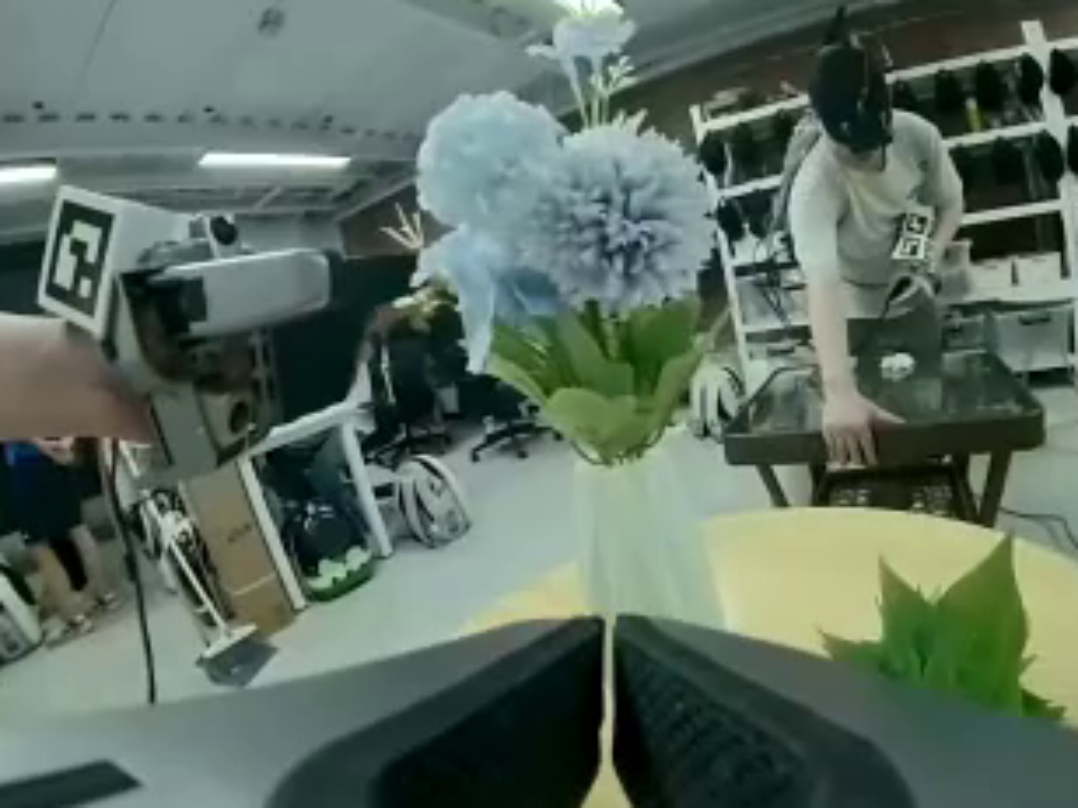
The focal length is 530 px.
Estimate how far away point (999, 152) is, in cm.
240.8
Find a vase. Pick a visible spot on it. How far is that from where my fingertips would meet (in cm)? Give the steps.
Where the fingertips would meet: pixel (588, 611), depth: about 10.7 cm
Vase: pixel (645, 564), depth: about 23.6 cm
Forward = object depth - fingertip depth = 23.6 - 10.7 = 12.9 cm
Right of the fingertips: about 1.8 cm
Down from the fingertips: about 4.1 cm
Distance = sqrt(forward^2 + right^2 + down^2) = sqrt(12.9^2 + 1.8^2 + 4.1^2) = 13.7 cm
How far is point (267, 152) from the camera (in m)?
3.345
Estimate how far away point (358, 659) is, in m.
1.585
